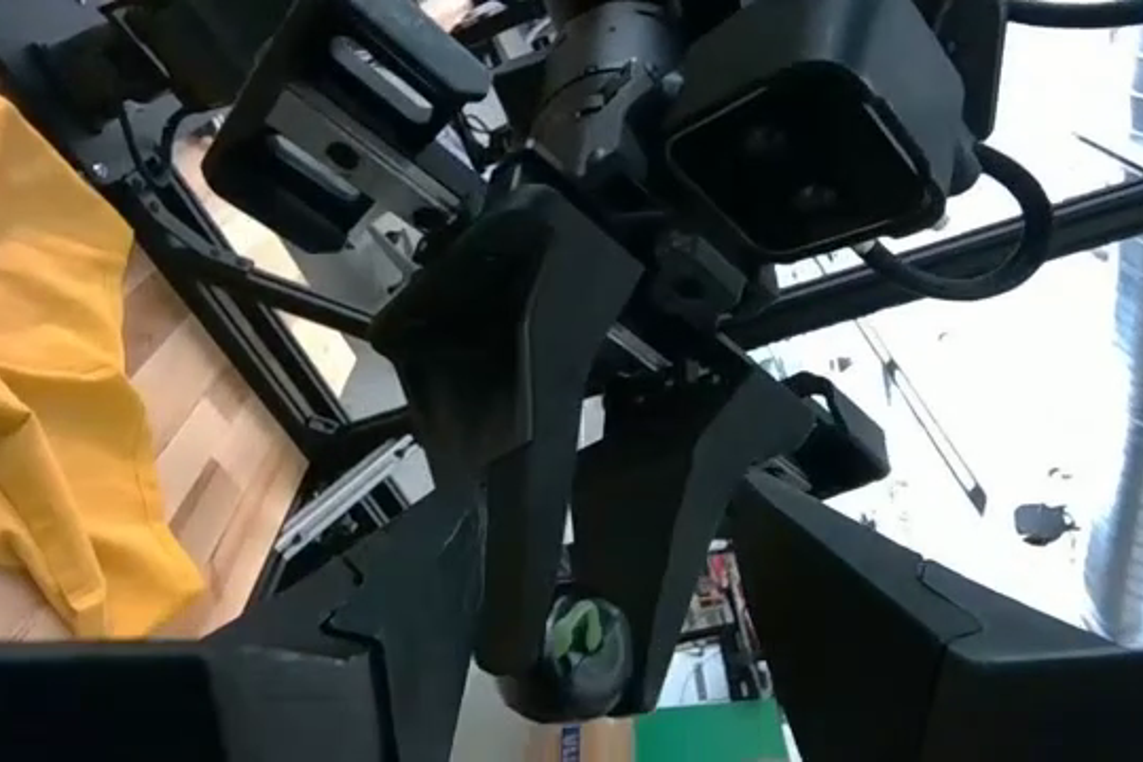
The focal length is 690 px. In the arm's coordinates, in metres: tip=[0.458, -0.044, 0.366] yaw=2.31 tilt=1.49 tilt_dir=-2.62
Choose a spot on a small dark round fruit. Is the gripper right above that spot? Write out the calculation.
Small dark round fruit: pixel (587, 638)
Where the gripper would land: (523, 534)
Offset right in the image ≈ 0.026 m
Offset up in the image ≈ -0.003 m
Image right, in the arm's axes = (cos(yaw), sin(yaw)) = (cos(2.31), sin(2.31)) = (-0.674, 0.739)
Image up, in the arm's axes = (-sin(yaw), cos(yaw)) = (-0.739, -0.674)
Move = offset right × image right + offset up × image up = 0.026 × (-0.674, 0.739) + (-0.003) × (-0.739, -0.674) = (-0.015, 0.021) m
New position = tip + move = (0.458, -0.044) + (-0.015, 0.021) = (0.443, -0.023) m
Length of the move = √((-0.015)² + 0.021²) = 0.026 m
Lined up (within 0.02 m)? 0.026 ≥ 0.02, so no
